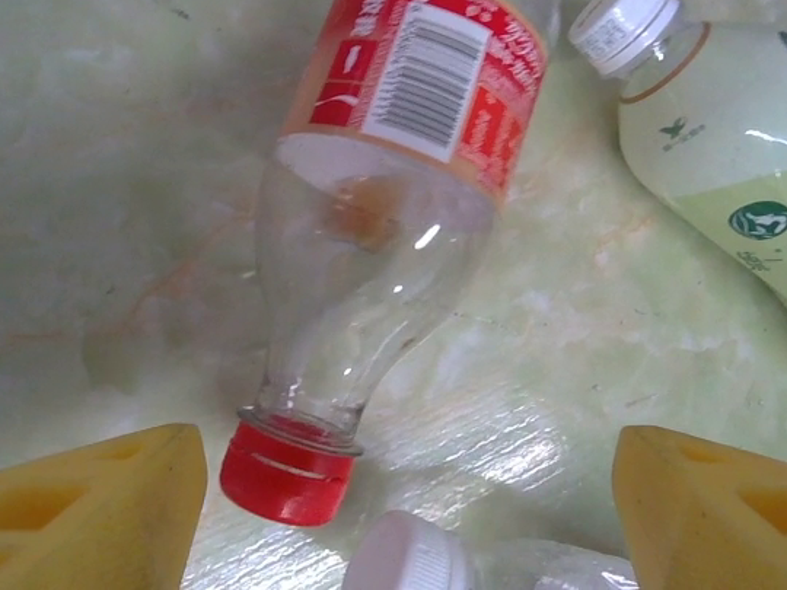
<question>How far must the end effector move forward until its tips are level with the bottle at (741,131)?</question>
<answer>9.5 cm.</answer>
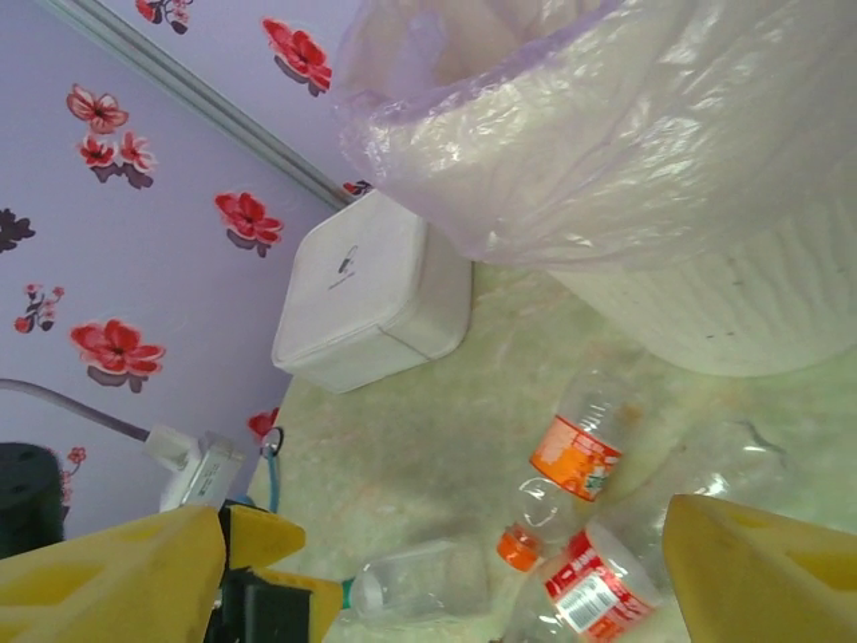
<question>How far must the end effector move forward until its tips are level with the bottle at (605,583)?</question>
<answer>14.4 cm.</answer>
